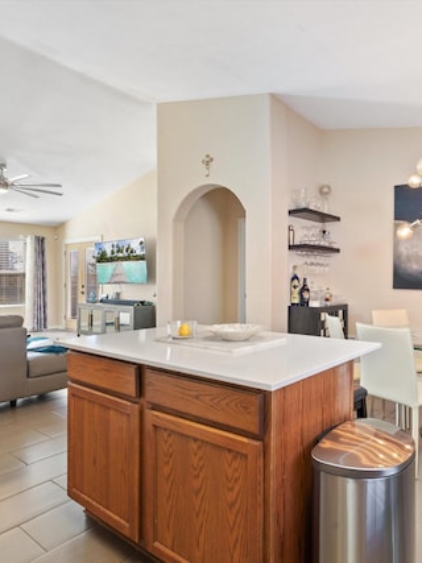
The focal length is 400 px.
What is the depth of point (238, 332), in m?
1.981
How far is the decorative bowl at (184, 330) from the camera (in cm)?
212.9
